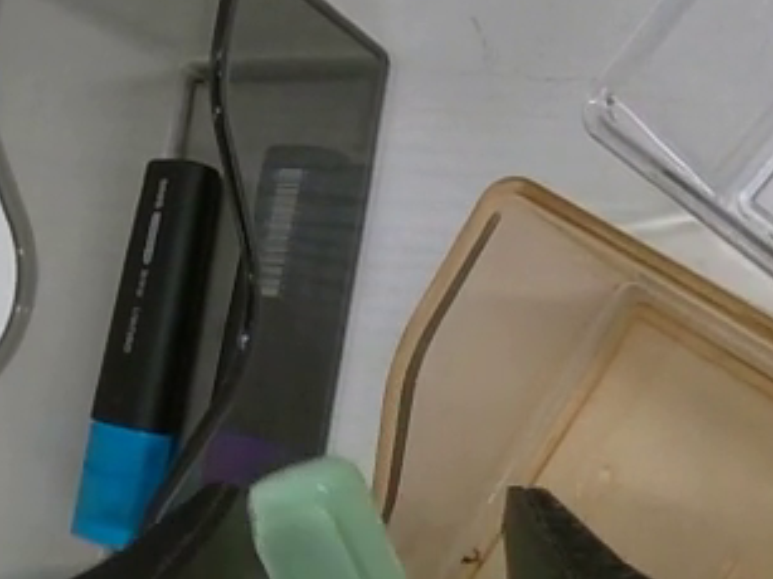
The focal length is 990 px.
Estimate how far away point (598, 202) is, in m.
0.22
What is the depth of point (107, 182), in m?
0.27
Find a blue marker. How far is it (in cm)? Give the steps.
Pixel: (139, 406)
Edge pixels: (107, 345), (193, 363)
Size in pixels = √((193 - 107)² + (363 - 345)²) = 88 px
Physical size ≈ 2.3 cm
Depth = focal length × physical size / size in pixels = 990 × 2.3 / 88 = 25.9 cm
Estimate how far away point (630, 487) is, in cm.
20.8
